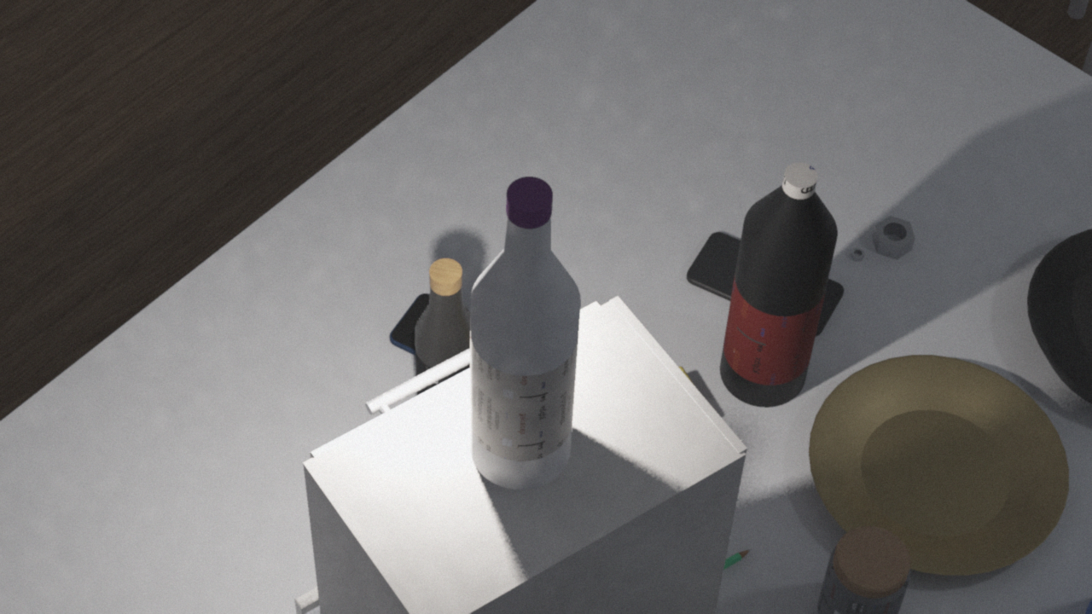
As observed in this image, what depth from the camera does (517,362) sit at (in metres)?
1.472

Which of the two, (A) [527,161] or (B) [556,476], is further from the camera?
(A) [527,161]

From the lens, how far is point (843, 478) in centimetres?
210.3

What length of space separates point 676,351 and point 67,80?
1.589 m

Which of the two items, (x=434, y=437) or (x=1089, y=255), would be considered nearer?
(x=434, y=437)

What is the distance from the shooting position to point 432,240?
7.469 feet

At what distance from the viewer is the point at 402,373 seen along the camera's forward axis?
217.4 cm

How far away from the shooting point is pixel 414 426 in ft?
5.367

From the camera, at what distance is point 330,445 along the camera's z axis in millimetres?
1635

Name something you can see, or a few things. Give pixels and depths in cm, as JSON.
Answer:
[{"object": "plate", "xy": [940, 462], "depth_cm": 212.5}]

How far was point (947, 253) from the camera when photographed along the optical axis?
7.501ft

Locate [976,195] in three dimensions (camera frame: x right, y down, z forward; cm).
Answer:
(46.7, -12.1, 233.5)

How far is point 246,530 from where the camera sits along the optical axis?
206.1 cm

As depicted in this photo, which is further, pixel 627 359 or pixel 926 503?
pixel 926 503

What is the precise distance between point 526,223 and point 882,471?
836 mm

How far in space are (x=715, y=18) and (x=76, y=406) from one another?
2.823 ft

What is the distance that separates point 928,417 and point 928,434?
0.067 ft

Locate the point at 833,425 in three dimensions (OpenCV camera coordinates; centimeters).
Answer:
(28.5, 11.8, 213.2)
